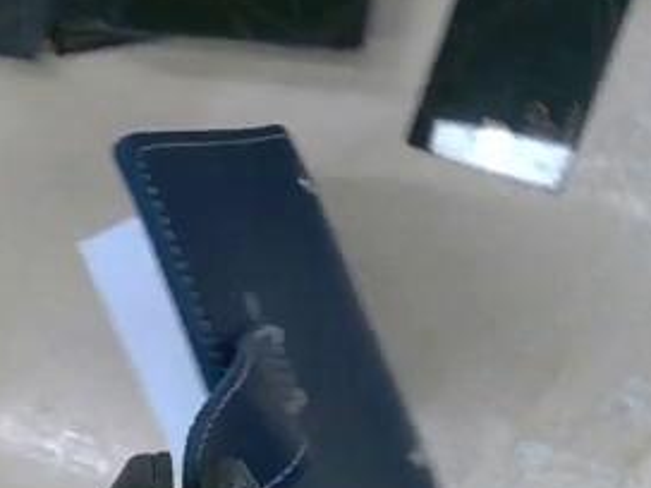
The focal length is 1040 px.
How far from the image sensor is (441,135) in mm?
355

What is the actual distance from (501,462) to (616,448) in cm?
3.7

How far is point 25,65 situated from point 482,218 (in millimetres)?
175

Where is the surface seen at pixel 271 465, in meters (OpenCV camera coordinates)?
(-0.011, 0.042, 0.197)

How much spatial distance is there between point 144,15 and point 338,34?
66 mm

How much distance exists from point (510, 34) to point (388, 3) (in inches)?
1.63

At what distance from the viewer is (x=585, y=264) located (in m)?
0.349

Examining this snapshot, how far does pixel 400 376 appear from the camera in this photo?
359mm

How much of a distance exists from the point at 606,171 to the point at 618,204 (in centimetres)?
1.1

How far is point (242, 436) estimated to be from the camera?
0.190 metres

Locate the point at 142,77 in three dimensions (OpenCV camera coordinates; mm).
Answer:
(-66, -59, 373)

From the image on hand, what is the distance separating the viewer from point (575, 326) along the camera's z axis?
349 mm

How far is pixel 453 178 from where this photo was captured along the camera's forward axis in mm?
355

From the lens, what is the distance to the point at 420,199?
0.357 metres

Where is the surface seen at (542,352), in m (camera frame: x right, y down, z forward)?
(0.070, 0.036, 0.351)

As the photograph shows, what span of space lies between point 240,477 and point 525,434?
0.787ft

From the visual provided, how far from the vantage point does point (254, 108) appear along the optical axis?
36.6 centimetres

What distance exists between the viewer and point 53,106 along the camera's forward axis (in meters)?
0.379
